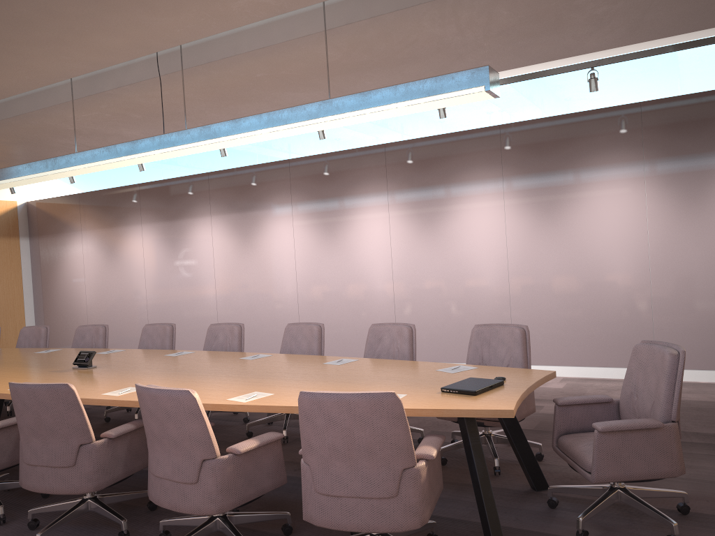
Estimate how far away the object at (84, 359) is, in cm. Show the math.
Edge pixels: (74, 367), (95, 351)
Real size ≈ 22.9 cm
Size in the image = sqrt((95 - 74)^2 + (367 - 351)^2) = 26 px
Focal length ≈ 620 px
Distance from the camera = focal length * real size / size in the image = 620 * 22.9 / 26 = 546.1 cm
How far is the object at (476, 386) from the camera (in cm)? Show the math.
Edge pixels: (443, 386), (500, 386)
Real size ≈ 32.1 cm
Size in the image = 500 - 443 = 57 px
Distance from the camera = focal length * real size / size in the image = 620 * 32.1 / 57 = 349.2 cm
